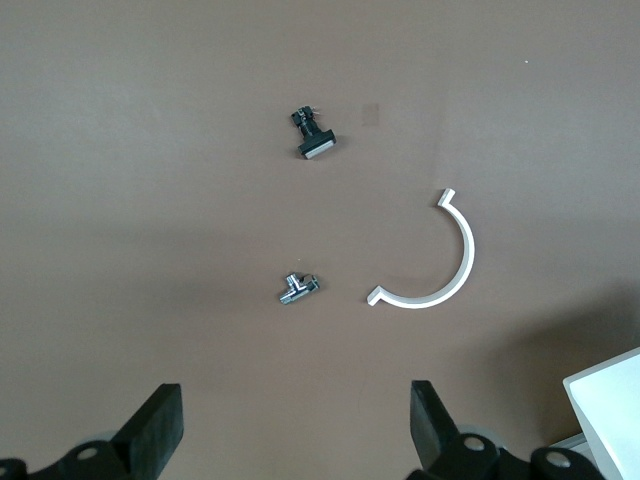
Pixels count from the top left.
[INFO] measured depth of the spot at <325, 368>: 59 centimetres.
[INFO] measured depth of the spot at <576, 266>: 55 centimetres.
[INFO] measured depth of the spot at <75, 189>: 56 centimetres.
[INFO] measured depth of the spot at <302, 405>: 60 centimetres.
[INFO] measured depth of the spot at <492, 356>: 57 centimetres.
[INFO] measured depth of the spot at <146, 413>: 13 centimetres.
